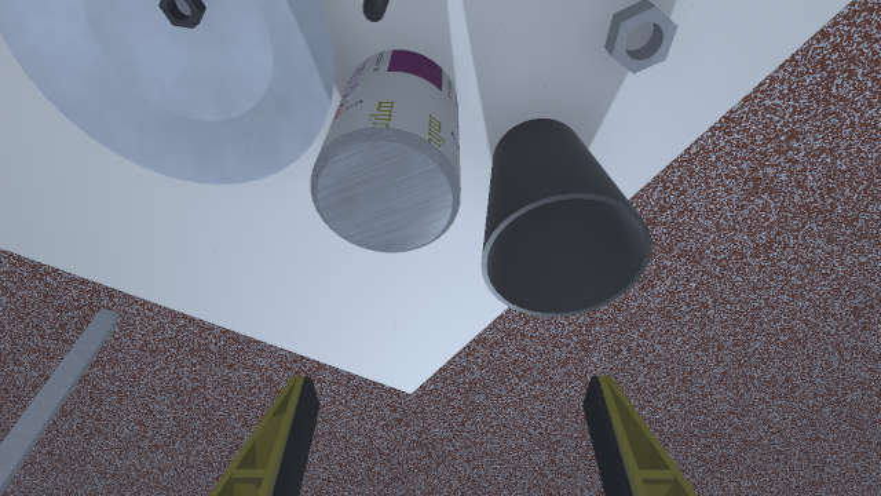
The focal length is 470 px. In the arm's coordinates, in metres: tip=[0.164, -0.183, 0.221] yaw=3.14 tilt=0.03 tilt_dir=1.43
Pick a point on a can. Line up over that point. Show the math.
Can: pixel (391, 156)
Going straight down, the gripper lands at: (449, 62)
Offset right in the image ≈ -0.026 m
Offset up in the image ≈ -0.003 m
Image right, in the arm's axes = (cos(yaw), sin(yaw)) = (cos(3.14), sin(3.14)) = (-1.000, 0.002)
Image up, in the arm's axes = (-sin(yaw), cos(yaw)) = (-0.002, -1.000)
Move = offset right × image right + offset up × image up = -0.026 × (-1.000, 0.002) + (-0.003) × (-0.002, -1.000) = (0.026, 0.003) m
Goal = tip + move = (0.164, -0.183) + (0.026, 0.003) = (0.190, -0.180) m
Length of the move = √(0.026² + 0.003²) = 0.026 m
Lined up to begin with (within 0.02 m)? 0.026 ≥ 0.02, so no
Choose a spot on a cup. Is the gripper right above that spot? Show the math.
Cup: pixel (559, 236)
Going straight down, the gripper lands at: (449, 62)
Offset right in the image ≈ 0.075 m
Offset up in the image ≈ -0.103 m
Image right, in the arm's axes = (cos(yaw), sin(yaw)) = (cos(3.14), sin(3.14)) = (-1.000, 0.002)
Image up, in the arm's axes = (-sin(yaw), cos(yaw)) = (-0.002, -1.000)
Move = offset right × image right + offset up × image up = 0.075 × (-1.000, 0.002) + (-0.103) × (-0.002, -1.000) = (-0.075, 0.103) m
Goal = tip + move = (0.164, -0.183) + (-0.075, 0.103) = (0.089, -0.080) m
Length of the move = √((-0.075)² + 0.103²) = 0.127 m
Lined up (within 0.02 m)? 0.127 ≥ 0.02, so no
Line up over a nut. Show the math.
Nut: pixel (650, 47)
Going straight down, the gripper lands at: (449, 62)
Offset right in the image ≈ 0.119 m
Offset up in the image ≈ 0.009 m
Image right, in the arm's axes = (cos(yaw), sin(yaw)) = (cos(3.14), sin(3.14)) = (-1.000, 0.002)
Image up, in the arm's axes = (-sin(yaw), cos(yaw)) = (-0.002, -1.000)
Move = offset right × image right + offset up × image up = 0.119 × (-1.000, 0.002) + 0.009 × (-0.002, -1.000) = (-0.119, -0.009) m
Goal = tip + move = (0.164, -0.183) + (-0.119, -0.009) = (0.045, -0.192) m
Length of the move = √((-0.119)² + (-0.009)²) = 0.119 m
Lined up to begin with (within 0.02 m)? 0.119 ≥ 0.02, so no
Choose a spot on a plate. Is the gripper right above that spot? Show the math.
Plate: pixel (182, 80)
Going straight down, the gripper lands at: (449, 62)
Offset right in the image ≈ -0.170 m
Offset up in the image ≈ -0.007 m
Image right, in the arm's axes = (cos(yaw), sin(yaw)) = (cos(3.14), sin(3.14)) = (-1.000, 0.002)
Image up, in the arm's axes = (-sin(yaw), cos(yaw)) = (-0.002, -1.000)
Move = offset right × image right + offset up × image up = -0.170 × (-1.000, 0.002) + (-0.007) × (-0.002, -1.000) = (0.170, 0.007) m
Goal = tip + move = (0.164, -0.183) + (0.170, 0.007) = (0.334, -0.176) m
Length of the move = √(0.170² + 0.007²) = 0.170 m
Lined up (within 0.02 m)? 0.170 ≥ 0.02, so no
